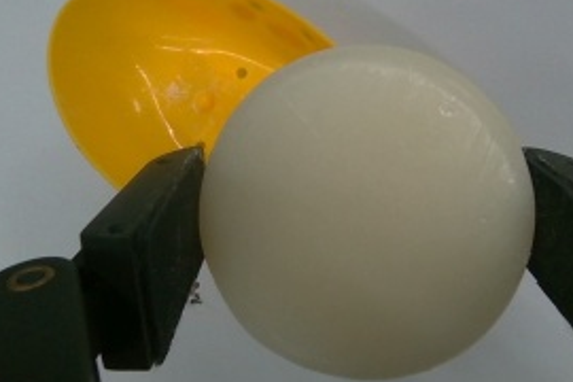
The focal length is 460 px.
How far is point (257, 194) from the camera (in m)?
0.086
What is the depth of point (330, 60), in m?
0.085
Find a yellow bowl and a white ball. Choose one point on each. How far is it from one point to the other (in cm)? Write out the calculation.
Yellow bowl: pixel (170, 39), depth ≈ 17.1 cm
White ball: pixel (366, 200), depth ≈ 8.4 cm
Gap in the image plane ≈ 8.2 cm
Depth gap = 17.1 - 8.4 = 8.7 cm
Distance = √(gap in the image plane² + depth gap²) = √(8.2² + 8.7²) = 12.0 cm
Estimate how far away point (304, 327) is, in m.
0.088
